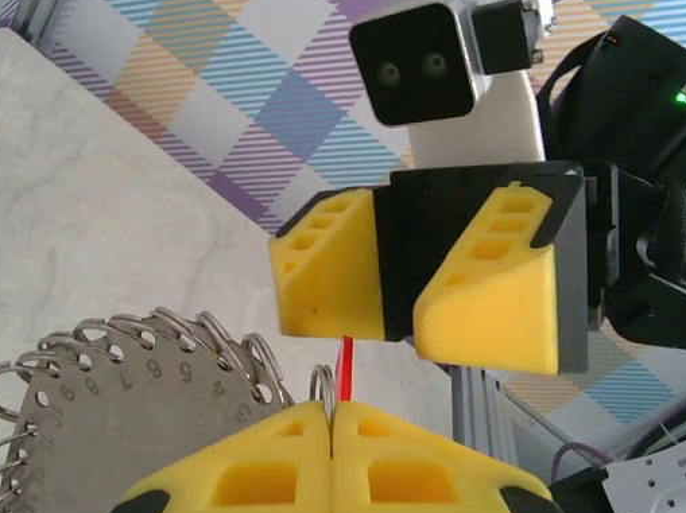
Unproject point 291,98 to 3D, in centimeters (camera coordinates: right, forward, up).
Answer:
(-6.5, 65.9, 19.9)

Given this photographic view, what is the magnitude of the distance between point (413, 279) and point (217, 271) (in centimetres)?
37.9

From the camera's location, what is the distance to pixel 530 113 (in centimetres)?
18.7

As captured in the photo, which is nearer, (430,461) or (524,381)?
(430,461)

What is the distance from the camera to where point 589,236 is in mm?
180

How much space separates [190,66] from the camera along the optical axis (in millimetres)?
660

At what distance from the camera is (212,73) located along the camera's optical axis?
660 millimetres

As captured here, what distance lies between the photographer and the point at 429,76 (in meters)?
0.18

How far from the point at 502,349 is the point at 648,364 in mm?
752

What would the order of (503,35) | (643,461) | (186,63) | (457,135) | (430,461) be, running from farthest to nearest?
(186,63) → (643,461) → (457,135) → (503,35) → (430,461)

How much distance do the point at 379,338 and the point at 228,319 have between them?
13.67 inches

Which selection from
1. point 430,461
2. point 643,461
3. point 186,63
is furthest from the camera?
point 186,63

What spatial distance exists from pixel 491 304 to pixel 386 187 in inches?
3.42

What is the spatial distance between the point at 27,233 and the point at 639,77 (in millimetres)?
442

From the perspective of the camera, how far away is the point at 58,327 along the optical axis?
0.39 m

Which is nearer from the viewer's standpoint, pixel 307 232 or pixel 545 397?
pixel 307 232

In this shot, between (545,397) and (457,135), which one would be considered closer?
(457,135)

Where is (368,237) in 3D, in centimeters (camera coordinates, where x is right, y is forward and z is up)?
(0.9, 19.0, 0.7)

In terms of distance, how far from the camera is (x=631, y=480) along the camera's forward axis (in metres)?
0.46

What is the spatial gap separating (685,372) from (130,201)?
0.76 meters

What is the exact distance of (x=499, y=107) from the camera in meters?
0.19

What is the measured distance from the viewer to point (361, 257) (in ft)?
0.61

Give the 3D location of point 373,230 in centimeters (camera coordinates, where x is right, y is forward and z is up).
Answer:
(1.1, 19.3, 0.9)
